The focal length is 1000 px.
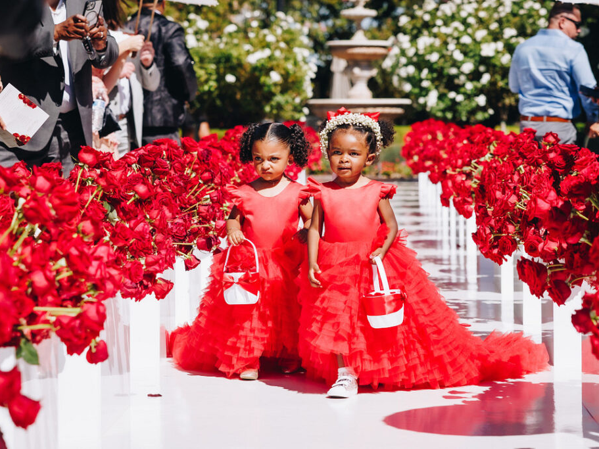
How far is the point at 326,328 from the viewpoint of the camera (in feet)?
15.3

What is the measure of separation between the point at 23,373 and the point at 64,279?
537 millimetres

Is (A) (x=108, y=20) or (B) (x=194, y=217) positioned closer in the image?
(B) (x=194, y=217)

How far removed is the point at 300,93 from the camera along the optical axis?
861 inches

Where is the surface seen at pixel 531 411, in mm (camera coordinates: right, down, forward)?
(984, 792, 4223)

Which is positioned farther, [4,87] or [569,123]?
[569,123]

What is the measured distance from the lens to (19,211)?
113 inches

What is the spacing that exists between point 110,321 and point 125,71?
3970 mm

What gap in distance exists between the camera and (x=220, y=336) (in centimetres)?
507

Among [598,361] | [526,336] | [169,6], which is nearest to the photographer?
[598,361]

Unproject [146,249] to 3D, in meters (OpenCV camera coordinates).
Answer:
(-0.63, 0.10, 4.14)

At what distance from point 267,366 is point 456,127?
656 centimetres

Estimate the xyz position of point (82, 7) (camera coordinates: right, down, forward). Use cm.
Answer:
(-129, -129, 595)

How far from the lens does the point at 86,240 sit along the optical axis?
9.81 feet

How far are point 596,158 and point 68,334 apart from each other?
2.29 m

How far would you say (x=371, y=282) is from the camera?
15.4 ft

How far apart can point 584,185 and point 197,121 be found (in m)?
21.4

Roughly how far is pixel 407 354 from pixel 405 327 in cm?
13

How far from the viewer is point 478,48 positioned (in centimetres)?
2119

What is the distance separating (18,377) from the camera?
245 centimetres

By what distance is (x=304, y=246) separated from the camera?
5.23m

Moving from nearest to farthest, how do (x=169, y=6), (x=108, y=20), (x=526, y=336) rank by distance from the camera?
(x=526, y=336) < (x=108, y=20) < (x=169, y=6)
